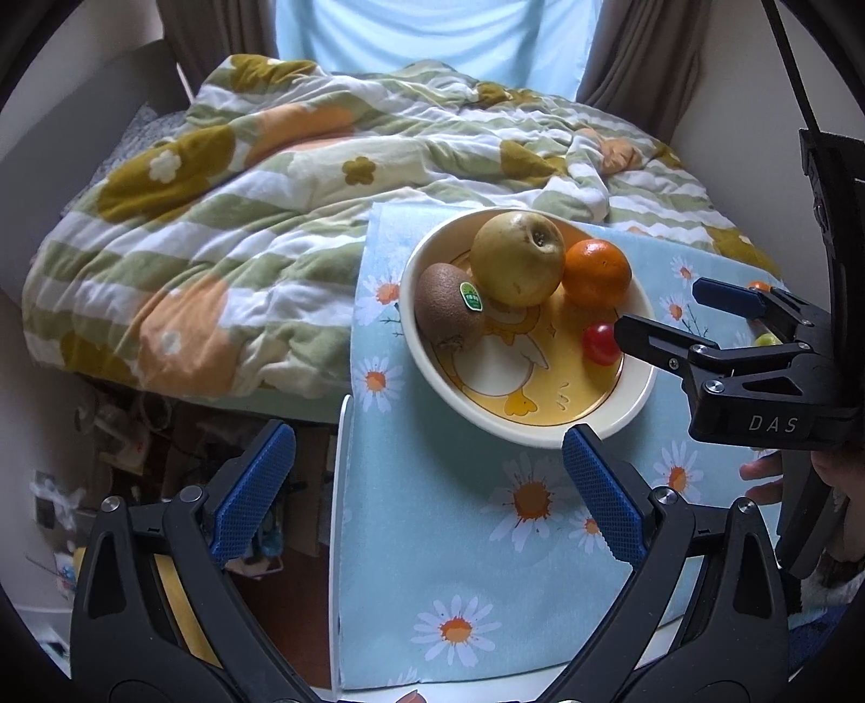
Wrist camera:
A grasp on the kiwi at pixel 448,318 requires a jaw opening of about 4.2 centimetres.
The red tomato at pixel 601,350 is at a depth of 21.5 centimetres.
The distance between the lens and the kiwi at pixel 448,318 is 20.0 centimetres.
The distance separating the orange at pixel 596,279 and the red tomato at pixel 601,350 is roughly 5.1 centimetres.
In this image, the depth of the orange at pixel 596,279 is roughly 22.0 centimetres.
